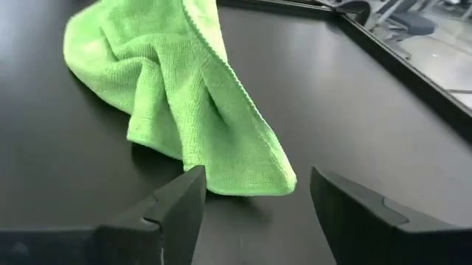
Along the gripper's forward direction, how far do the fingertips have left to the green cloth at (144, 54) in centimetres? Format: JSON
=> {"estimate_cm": 11.3}
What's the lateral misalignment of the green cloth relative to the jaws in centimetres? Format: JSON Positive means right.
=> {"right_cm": -8.7}
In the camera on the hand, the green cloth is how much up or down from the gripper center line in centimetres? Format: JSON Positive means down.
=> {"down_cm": -4.8}
